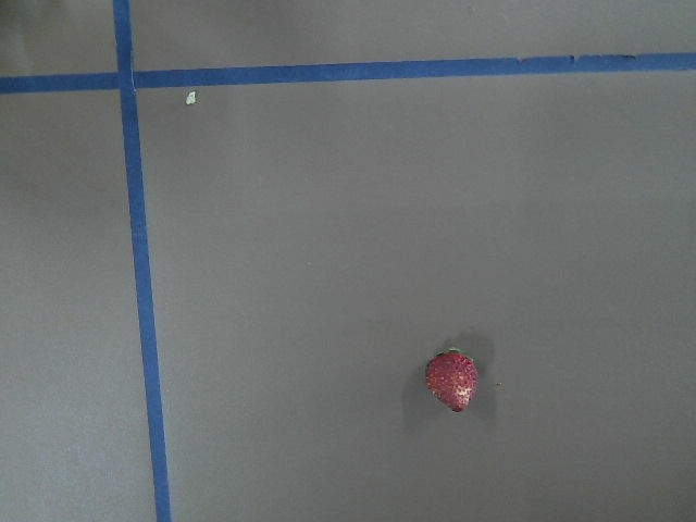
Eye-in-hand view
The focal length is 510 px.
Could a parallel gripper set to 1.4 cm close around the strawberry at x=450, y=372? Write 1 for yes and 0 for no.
0

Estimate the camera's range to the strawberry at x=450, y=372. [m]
roughly 0.296 m

